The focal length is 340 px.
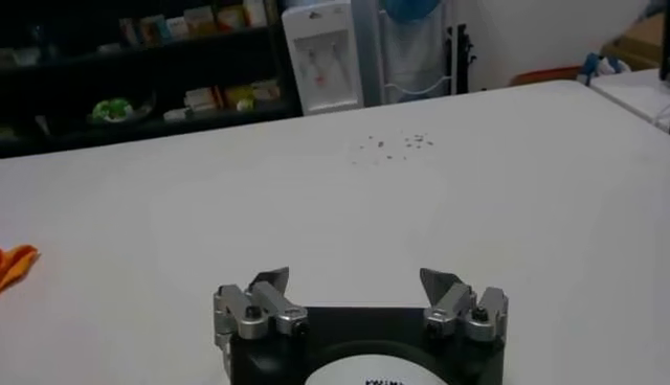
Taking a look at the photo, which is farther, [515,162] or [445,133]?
[445,133]

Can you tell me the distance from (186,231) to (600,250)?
1.363 feet

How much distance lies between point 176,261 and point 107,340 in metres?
0.09

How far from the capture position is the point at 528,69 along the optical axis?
1864 mm

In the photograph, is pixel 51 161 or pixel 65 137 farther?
pixel 65 137

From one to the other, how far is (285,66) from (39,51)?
1286 millimetres

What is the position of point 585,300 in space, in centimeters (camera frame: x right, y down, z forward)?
(18.1, 7.8, 24.8)

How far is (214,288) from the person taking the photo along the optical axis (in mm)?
322

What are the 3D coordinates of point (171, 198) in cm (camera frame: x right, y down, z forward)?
(-23.4, 0.6, 47.7)

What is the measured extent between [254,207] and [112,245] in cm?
17.4

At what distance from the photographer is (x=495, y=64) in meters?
1.86

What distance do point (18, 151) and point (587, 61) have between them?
316.7cm

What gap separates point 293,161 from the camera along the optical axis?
1.655ft

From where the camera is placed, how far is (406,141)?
0.49 metres

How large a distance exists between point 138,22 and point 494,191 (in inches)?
80.14

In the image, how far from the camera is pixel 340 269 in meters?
0.32

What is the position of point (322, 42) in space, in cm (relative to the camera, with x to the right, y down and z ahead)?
(-6.9, -65.6, 147.9)

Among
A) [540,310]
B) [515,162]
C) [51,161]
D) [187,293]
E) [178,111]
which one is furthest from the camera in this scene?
[178,111]

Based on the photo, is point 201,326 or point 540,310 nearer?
point 540,310

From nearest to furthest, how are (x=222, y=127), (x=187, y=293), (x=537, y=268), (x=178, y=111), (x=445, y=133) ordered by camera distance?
1. (x=537, y=268)
2. (x=187, y=293)
3. (x=445, y=133)
4. (x=178, y=111)
5. (x=222, y=127)

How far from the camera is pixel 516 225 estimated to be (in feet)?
1.06

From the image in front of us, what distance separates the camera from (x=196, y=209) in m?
0.44

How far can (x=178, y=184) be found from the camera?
0.51 meters
